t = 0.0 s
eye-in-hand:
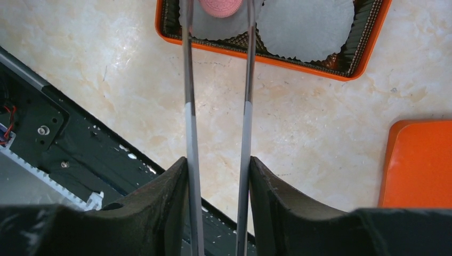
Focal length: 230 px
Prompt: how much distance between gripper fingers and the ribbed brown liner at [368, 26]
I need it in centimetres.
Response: 18.8

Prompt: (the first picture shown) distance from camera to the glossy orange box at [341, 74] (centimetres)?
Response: 22.3

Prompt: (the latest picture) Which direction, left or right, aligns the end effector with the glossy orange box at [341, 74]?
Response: right

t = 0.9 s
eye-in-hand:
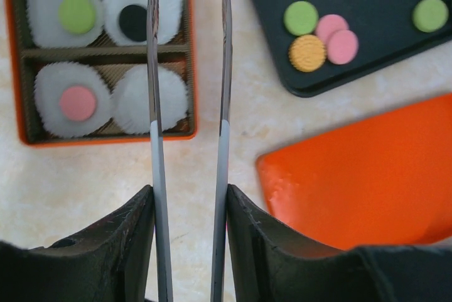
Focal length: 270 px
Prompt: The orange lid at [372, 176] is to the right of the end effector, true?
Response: Yes

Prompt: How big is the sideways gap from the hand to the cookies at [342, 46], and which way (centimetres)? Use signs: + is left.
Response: -20.1

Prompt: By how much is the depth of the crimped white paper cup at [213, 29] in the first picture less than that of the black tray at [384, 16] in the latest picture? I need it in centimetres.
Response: 13.3

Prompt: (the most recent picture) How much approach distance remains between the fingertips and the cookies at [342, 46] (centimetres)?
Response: 26.6

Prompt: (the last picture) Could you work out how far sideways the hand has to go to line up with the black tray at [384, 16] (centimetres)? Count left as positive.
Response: -26.9

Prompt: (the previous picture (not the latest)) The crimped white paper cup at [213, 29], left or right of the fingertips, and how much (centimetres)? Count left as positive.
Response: 0.9

